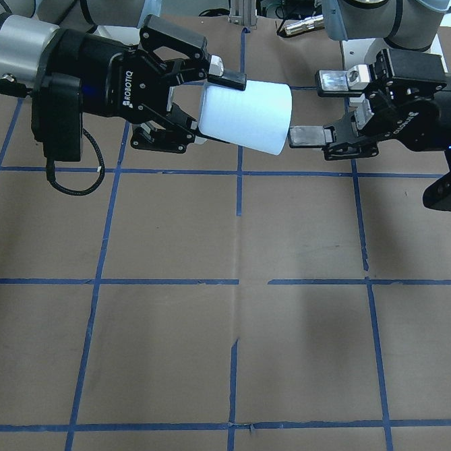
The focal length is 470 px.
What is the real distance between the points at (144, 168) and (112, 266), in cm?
21.9
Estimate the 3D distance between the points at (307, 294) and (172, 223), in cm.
29.3
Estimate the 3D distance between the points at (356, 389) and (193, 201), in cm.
46.2
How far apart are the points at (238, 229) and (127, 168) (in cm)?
26.9
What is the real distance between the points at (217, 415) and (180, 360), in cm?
10.7
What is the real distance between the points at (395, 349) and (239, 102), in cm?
54.4
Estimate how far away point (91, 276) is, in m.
0.84
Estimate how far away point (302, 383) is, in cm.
76.8
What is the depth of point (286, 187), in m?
0.95
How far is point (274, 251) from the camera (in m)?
0.89
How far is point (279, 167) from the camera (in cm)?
98.4
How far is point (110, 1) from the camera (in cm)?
90.6
